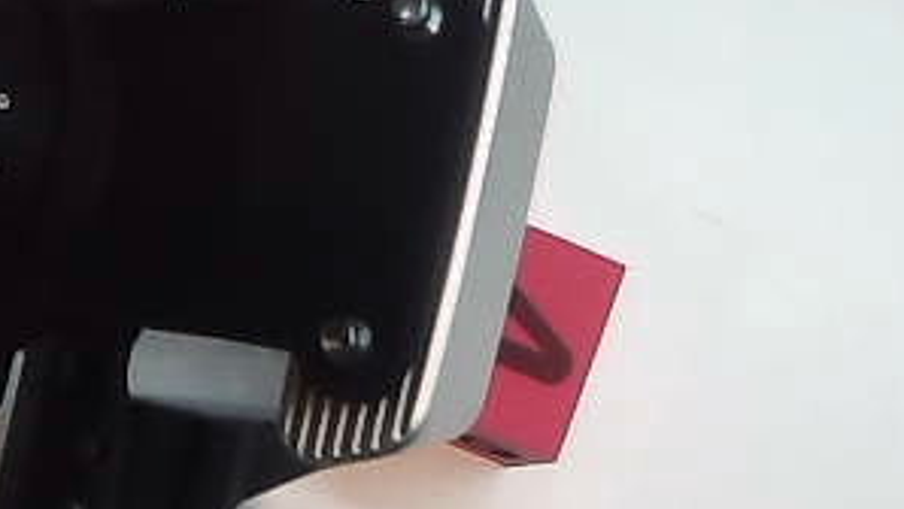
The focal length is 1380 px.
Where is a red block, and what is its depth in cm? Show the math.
Pixel: (565, 283)
Opposite edges: (503, 464), (577, 246)
Span in pixels = √((577 − 503)² + (464 − 246)²) = 230 px
Actual span ≈ 5.4 cm
Distance = focal length × actual span / span in pixels = 1380 × 5.4 / 230 = 32.4 cm
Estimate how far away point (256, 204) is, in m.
0.194
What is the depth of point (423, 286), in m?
0.182
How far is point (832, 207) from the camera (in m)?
0.387
